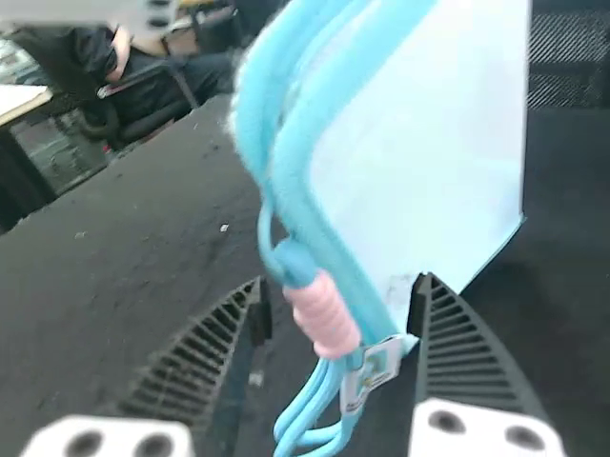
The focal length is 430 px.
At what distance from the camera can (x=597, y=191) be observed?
0.996 feet

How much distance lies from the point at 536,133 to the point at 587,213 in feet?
0.363

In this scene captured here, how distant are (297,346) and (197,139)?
0.414 metres

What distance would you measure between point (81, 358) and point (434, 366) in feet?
1.076

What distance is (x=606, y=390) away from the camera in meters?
0.207

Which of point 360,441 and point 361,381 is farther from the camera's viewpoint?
point 360,441

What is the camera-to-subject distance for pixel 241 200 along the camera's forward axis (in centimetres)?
44.8

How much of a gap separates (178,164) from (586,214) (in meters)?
0.455

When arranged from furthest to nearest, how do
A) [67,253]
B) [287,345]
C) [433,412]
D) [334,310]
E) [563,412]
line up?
[67,253] > [287,345] > [563,412] > [334,310] > [433,412]

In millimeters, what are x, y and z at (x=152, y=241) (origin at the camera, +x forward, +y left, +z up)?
(443, 152, -16)

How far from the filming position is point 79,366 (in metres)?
0.336

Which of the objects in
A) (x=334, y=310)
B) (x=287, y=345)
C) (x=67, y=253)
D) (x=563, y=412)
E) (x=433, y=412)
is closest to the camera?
(x=433, y=412)

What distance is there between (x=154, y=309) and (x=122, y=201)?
8.94 inches

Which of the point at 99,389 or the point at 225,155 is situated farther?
the point at 225,155

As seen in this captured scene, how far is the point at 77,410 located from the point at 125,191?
315 mm

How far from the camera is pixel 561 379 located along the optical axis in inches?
8.59

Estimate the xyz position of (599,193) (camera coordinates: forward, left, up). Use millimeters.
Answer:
(301, -208, 22)

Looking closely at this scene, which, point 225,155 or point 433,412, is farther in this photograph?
point 225,155

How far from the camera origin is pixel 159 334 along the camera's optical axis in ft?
1.097

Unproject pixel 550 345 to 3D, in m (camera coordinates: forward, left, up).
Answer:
(0.233, -0.135, -0.065)

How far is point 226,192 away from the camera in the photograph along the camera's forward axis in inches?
18.54

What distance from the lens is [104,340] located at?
35.0 centimetres

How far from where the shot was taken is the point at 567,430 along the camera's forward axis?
200mm
